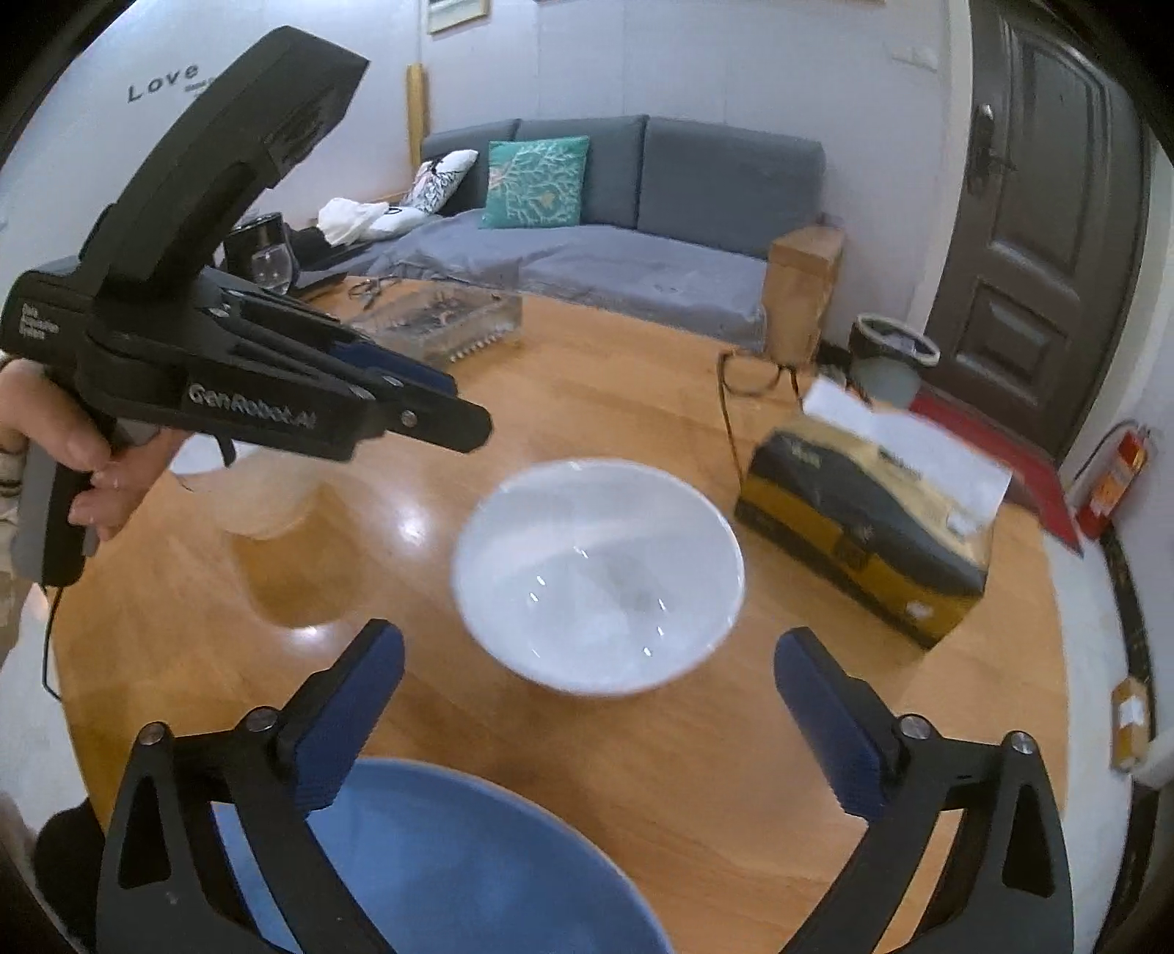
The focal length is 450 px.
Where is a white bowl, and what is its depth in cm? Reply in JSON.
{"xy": [598, 572], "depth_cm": 23.7}
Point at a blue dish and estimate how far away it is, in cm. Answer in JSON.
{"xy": [456, 867], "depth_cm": 12.9}
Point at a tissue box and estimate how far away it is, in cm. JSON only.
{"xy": [880, 514], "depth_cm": 20.1}
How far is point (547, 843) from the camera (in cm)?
12.4
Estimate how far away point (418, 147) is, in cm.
164.9
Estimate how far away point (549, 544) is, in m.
0.230
